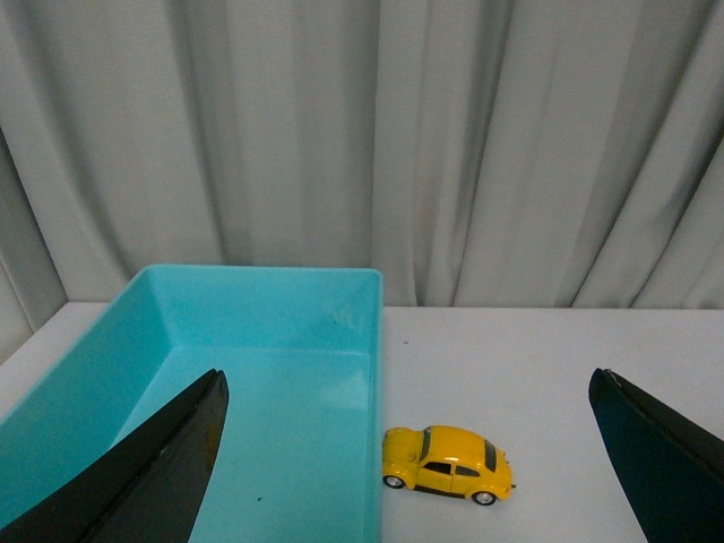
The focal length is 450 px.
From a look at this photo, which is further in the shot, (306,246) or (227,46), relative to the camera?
(306,246)

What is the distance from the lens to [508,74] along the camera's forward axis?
0.411 meters

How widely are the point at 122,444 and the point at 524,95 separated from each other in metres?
0.443

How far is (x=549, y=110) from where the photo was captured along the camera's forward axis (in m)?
0.430

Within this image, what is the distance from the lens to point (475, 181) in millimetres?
483

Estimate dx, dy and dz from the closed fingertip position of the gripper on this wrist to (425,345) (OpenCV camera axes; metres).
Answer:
(0.063, 0.054, 0.405)

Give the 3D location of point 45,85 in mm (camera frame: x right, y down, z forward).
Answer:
(-293, -179, 415)

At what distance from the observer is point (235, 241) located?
0.525 metres

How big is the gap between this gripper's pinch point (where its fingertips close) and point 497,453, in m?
0.286

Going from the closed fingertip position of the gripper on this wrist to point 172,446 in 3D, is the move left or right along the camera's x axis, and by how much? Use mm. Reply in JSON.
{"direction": "left", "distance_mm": 41}

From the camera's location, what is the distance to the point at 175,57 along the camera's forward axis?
400mm

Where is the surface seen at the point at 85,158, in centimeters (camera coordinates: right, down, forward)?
(-28.5, -12.3, 46.2)

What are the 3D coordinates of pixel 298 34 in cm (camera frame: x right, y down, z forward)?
(-5.6, -21.5, 39.5)

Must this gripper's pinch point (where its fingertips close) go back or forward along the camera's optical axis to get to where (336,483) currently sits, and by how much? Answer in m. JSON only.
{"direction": "forward", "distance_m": 0.256}

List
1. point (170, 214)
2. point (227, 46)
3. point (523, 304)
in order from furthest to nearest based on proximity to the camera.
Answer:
point (523, 304) → point (170, 214) → point (227, 46)

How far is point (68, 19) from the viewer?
39.7 centimetres

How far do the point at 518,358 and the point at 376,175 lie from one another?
25.0 cm

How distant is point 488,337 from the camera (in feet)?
1.713

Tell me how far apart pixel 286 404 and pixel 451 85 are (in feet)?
1.106

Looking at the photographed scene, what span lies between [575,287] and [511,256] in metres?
0.112

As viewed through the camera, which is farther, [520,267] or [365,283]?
[520,267]

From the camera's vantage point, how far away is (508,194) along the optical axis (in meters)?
0.475

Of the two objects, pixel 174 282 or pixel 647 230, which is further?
pixel 647 230

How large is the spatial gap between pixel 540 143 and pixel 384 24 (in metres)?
0.190

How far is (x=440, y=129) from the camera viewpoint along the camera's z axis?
441 mm

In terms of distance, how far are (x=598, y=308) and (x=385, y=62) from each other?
0.408m

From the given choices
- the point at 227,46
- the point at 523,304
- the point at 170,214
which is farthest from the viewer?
the point at 523,304
